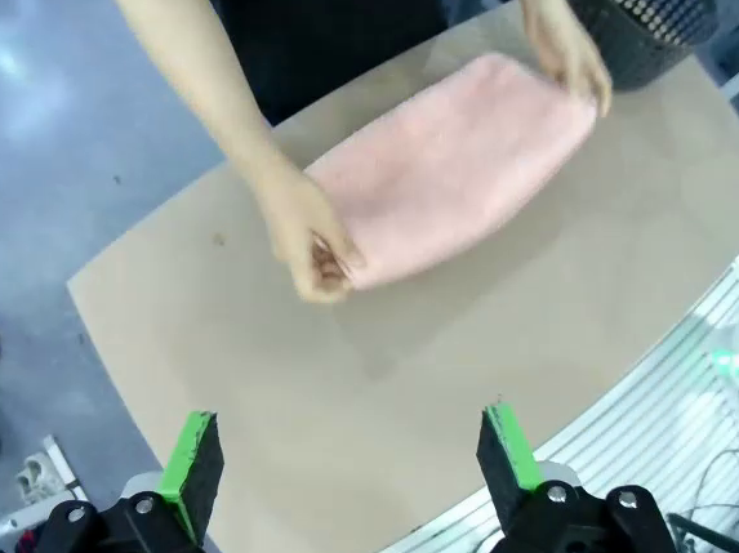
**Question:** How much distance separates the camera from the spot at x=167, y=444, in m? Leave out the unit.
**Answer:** 0.611

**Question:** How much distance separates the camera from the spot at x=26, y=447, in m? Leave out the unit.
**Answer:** 1.456

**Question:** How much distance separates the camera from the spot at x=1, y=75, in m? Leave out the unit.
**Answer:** 1.712

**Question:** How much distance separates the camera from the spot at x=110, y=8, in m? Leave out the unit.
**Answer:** 1.752

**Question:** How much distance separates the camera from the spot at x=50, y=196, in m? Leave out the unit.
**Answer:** 1.605

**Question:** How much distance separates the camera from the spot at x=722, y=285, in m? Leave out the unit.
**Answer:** 0.784

